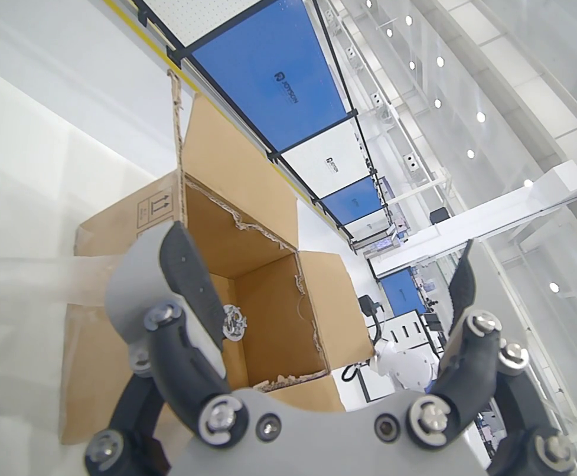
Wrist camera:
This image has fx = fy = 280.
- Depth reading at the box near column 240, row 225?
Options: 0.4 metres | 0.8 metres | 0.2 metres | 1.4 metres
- 0.4 metres
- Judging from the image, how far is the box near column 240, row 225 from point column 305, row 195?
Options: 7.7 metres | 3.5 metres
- 3.5 metres
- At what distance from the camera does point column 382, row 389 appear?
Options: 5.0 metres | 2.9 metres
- 2.9 metres
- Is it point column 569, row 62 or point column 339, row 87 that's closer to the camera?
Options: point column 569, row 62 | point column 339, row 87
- point column 339, row 87
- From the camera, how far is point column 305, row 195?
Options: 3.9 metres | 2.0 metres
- 3.9 metres
